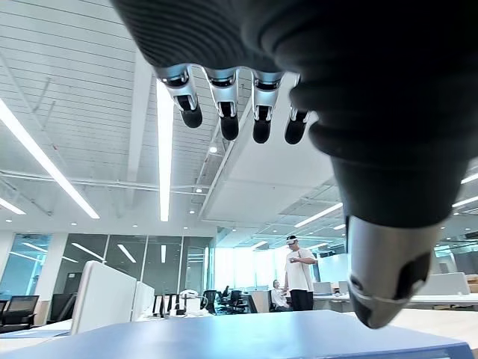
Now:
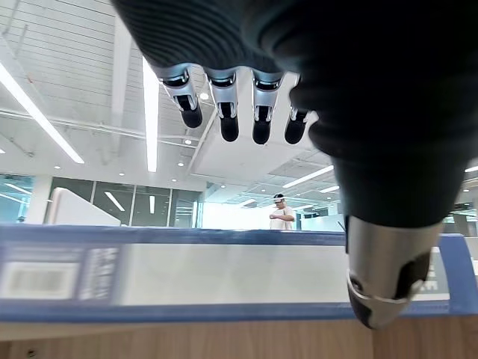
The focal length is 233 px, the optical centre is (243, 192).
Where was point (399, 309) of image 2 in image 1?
on the gripper
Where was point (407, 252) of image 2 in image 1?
on the gripper
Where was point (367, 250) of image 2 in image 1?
on the gripper
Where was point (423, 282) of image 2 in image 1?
on the gripper
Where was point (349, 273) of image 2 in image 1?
on the gripper
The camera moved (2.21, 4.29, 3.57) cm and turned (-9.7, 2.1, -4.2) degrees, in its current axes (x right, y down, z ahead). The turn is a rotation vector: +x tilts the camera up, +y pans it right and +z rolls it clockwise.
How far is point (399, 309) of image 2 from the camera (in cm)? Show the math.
In image 1: it moves with the camera, so can't triangulate
Depth by eye ≈ 7.8 cm
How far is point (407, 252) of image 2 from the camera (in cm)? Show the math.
In image 1: it moves with the camera, so can't triangulate
Depth by eye ≈ 7.0 cm
